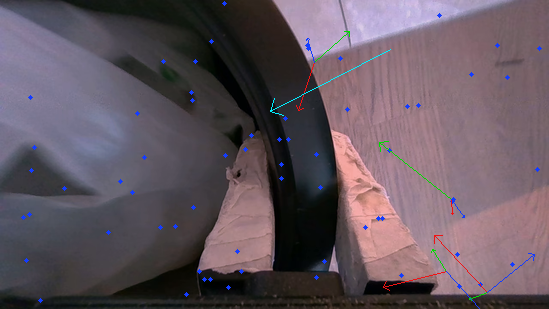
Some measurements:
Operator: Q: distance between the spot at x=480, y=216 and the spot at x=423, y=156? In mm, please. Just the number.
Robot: 193
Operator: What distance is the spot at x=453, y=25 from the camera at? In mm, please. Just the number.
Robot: 493
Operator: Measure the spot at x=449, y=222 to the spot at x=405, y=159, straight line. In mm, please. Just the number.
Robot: 166
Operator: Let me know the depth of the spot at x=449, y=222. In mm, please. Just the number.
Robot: 542
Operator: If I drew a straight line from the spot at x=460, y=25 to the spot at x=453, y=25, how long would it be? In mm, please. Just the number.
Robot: 16
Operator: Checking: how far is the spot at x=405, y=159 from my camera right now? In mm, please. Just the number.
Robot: 503
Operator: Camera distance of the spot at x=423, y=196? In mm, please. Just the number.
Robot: 522
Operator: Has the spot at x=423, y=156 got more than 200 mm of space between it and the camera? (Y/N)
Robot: Y
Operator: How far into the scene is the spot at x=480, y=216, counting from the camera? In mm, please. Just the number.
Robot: 558
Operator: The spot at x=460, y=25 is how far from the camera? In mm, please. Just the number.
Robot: 496
